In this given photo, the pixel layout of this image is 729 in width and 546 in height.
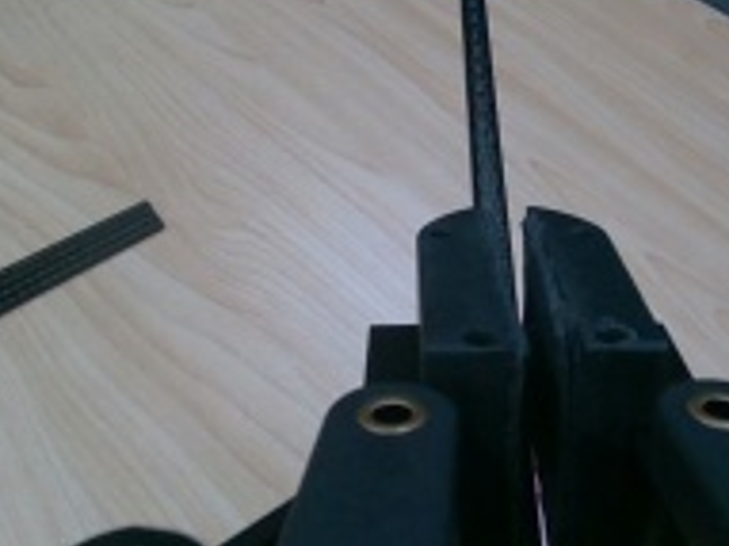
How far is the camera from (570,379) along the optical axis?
0.244ft

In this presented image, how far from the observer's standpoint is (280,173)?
1.318 feet

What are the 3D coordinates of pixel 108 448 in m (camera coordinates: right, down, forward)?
(-0.093, 0.064, 0.317)

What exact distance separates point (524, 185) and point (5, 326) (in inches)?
9.26

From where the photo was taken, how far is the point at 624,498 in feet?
0.250

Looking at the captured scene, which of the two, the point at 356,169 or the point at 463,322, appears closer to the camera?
the point at 463,322

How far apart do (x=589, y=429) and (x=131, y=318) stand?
30.1 centimetres

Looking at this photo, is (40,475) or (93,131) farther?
(93,131)

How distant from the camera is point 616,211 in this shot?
0.382 metres

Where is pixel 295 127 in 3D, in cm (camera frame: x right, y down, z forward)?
(-3.4, -7.4, 42.2)

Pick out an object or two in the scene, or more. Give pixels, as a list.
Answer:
- thin black stick (479, 47)

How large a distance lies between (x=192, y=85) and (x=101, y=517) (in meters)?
0.232

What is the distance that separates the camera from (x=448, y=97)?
43.5 centimetres

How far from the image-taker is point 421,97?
43.5cm

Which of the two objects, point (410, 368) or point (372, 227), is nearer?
point (410, 368)

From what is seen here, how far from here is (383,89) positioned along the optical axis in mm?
438

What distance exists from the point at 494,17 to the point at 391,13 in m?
0.061

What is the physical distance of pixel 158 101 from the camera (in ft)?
1.431
